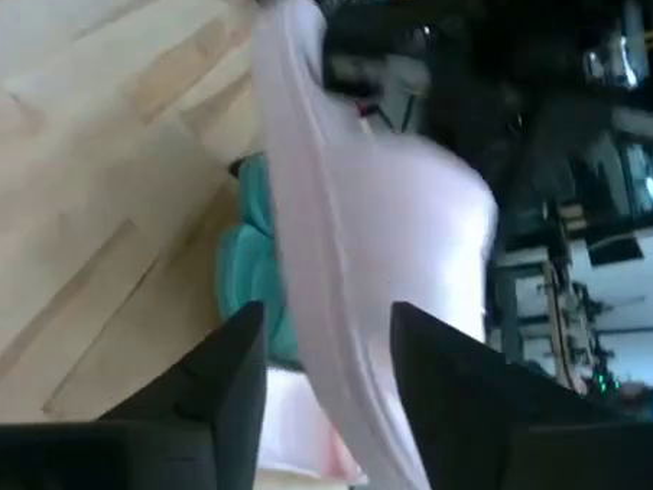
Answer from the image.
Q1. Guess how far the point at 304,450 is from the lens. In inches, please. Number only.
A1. 17.4

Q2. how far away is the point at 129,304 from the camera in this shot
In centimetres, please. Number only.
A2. 36.8

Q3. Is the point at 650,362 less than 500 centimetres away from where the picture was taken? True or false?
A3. true

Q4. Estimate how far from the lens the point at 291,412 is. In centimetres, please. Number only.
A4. 43.2

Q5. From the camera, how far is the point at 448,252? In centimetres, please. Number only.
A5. 17.4

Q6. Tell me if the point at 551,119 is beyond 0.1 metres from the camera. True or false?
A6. true

